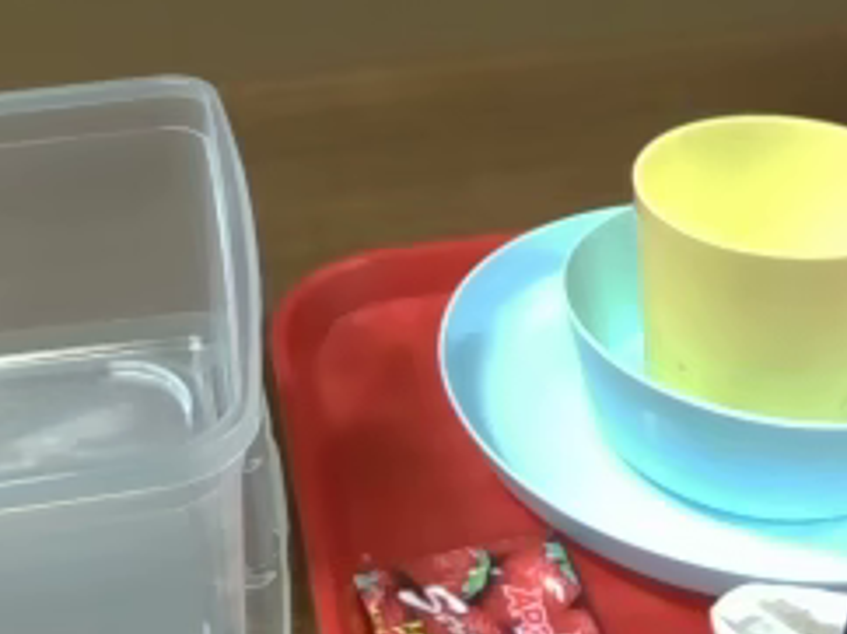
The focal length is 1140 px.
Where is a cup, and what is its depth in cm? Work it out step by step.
Pixel: (785, 204)
Opposite edges: (721, 404), (806, 119)
Size in pixels = √((806 − 721)² + (404 − 119)²) = 297 px
Physical size ≈ 8.6 cm
Distance from the camera = focal length × physical size / size in pixels = 1140 × 8.6 / 297 = 33.0 cm
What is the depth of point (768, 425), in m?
0.287
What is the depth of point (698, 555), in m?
0.304
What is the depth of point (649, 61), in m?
0.614
